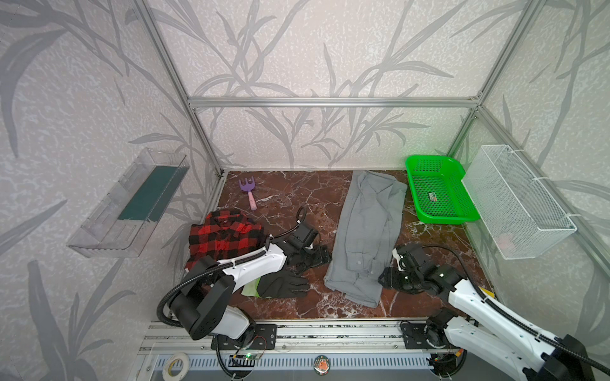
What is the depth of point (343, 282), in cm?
85.9
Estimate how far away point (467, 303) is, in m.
0.520
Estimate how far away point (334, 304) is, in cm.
82.8
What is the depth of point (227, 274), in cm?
46.7
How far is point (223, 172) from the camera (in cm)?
126.8
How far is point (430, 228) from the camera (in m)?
1.028
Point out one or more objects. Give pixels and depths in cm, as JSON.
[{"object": "green plastic basket", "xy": [440, 194], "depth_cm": 114.4}, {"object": "round red emblem button", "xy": [322, 362], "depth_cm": 71.0}, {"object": "red black plaid shirt", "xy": [231, 230], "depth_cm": 92.7}, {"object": "purple pink toy rake", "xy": [248, 187], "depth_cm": 117.5}, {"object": "white tape roll", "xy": [176, 366], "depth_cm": 71.2}]
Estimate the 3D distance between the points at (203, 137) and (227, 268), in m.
0.811
